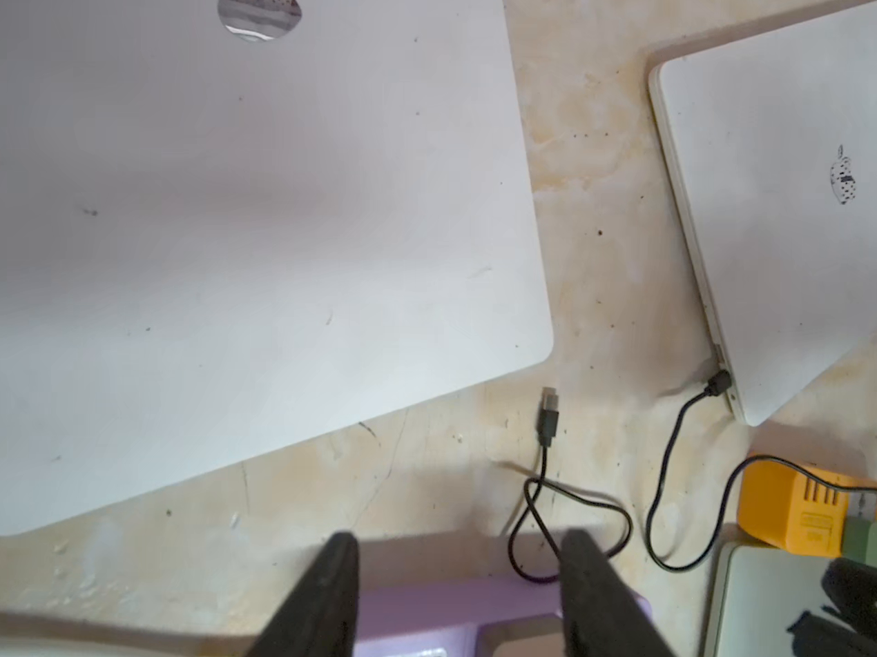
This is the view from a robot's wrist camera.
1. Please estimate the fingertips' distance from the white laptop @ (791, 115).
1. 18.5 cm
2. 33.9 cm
2
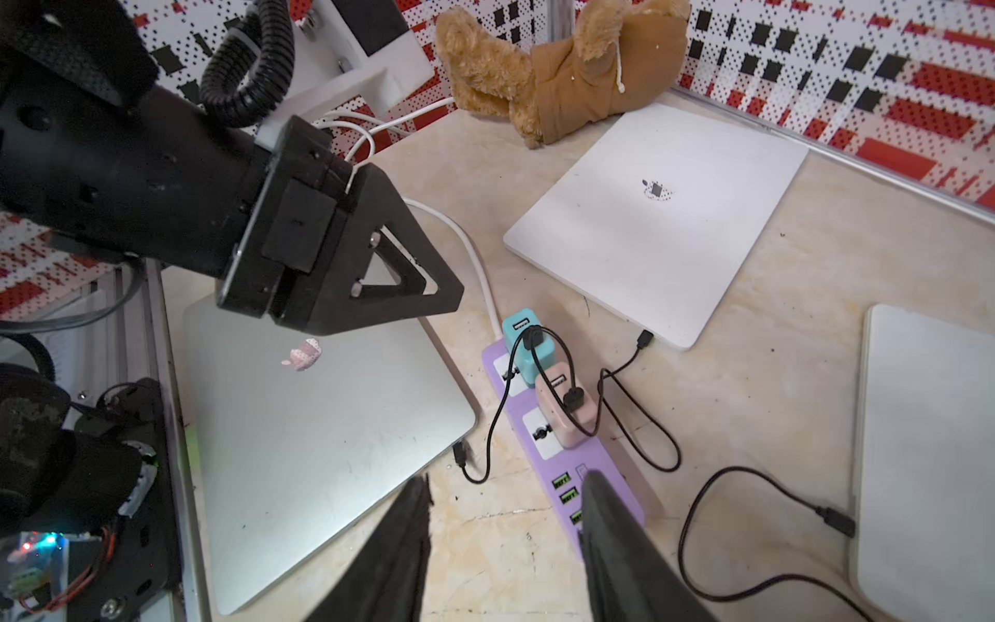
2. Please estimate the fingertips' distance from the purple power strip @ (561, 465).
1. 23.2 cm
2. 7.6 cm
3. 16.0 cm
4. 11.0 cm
3
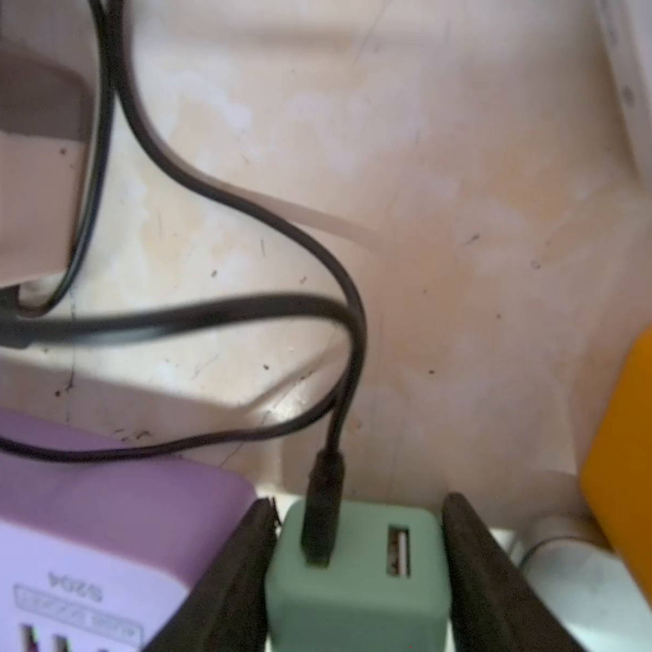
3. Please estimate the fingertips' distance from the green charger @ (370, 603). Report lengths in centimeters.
2.4 cm
